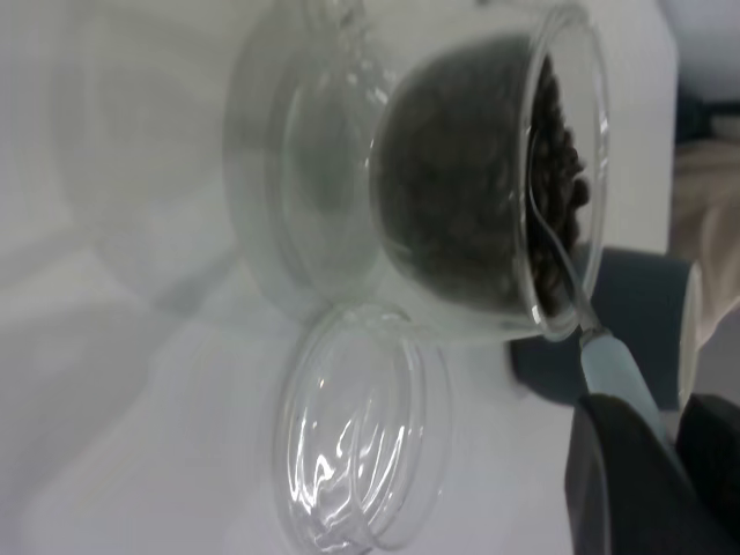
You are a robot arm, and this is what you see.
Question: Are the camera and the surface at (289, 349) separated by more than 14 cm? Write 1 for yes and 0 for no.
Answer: 1

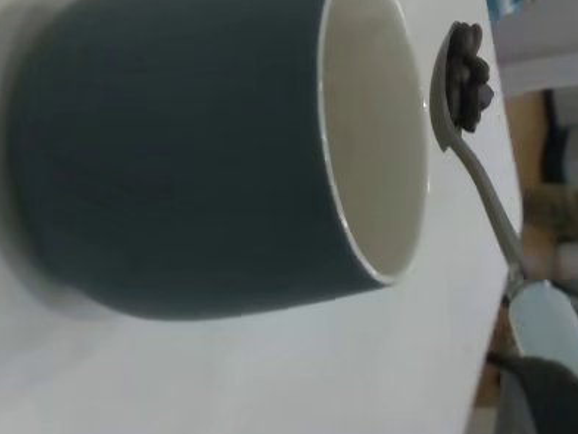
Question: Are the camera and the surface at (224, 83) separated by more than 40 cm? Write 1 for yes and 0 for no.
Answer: 0

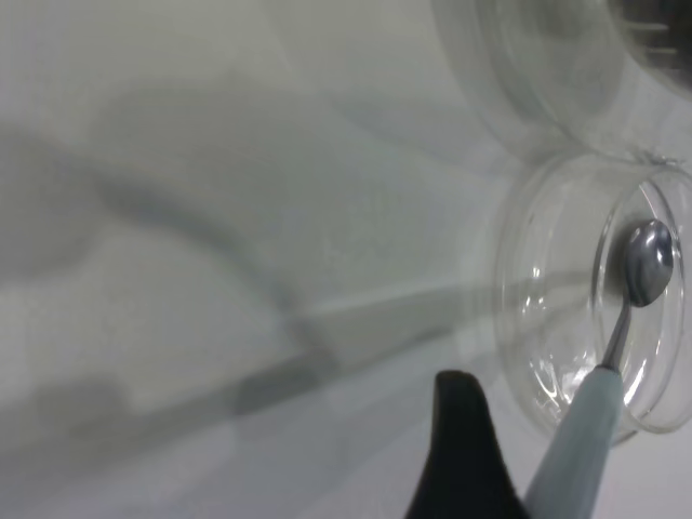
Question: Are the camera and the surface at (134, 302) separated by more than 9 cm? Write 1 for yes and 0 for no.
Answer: 1

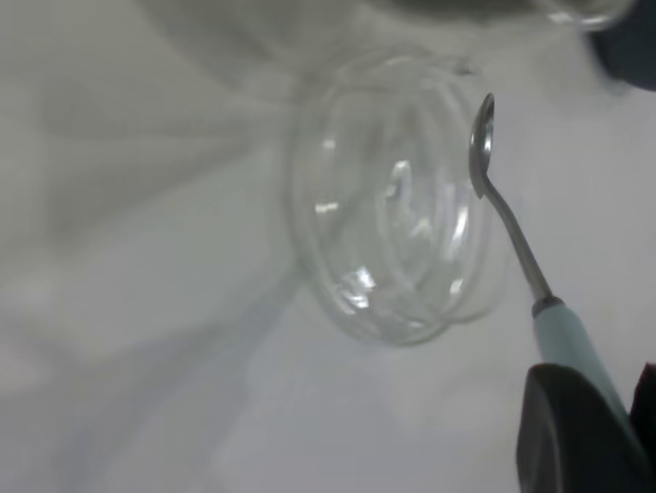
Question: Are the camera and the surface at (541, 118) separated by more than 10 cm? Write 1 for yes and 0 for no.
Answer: 1

